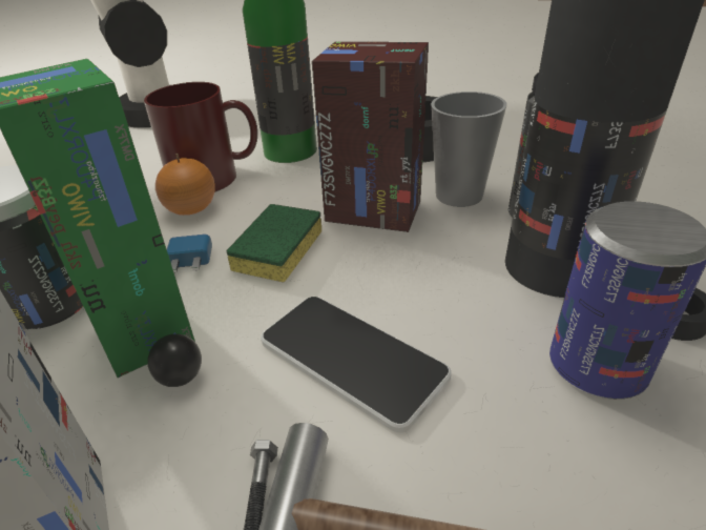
<question>How far apart are the can near (627, 296) and the point at (194, 311) in real space, point to point (centimetres)? Roughly is fine.</question>
<answer>33</answer>
<question>Could you estimate how far the mug near (198, 127) is from the camera (centimetres)? Roughly is fine.</question>
<answer>57</answer>
<question>Work out how far the mug near (198, 127) is from the phone near (358, 362). In centimetres, please. Roughly is fine.</question>
<answer>35</answer>
